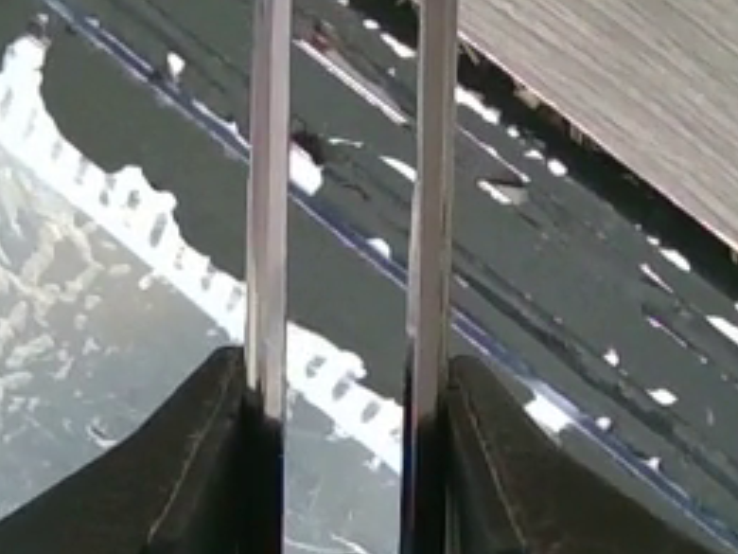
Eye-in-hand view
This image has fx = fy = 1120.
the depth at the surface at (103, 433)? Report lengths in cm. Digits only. 42.5
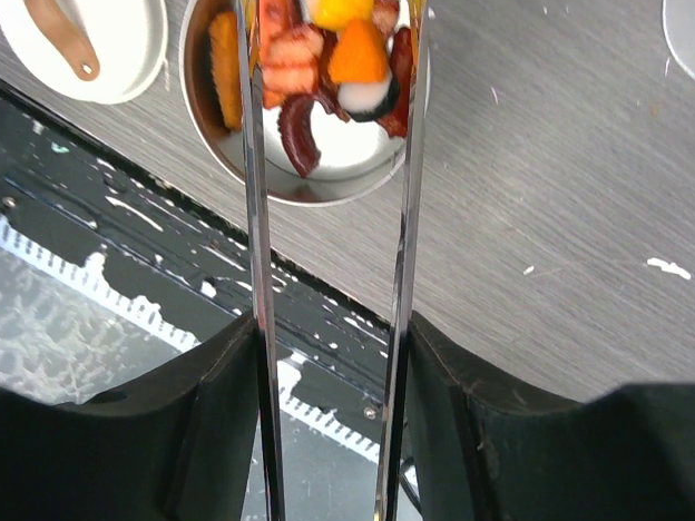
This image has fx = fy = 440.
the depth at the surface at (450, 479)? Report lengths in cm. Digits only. 7.9
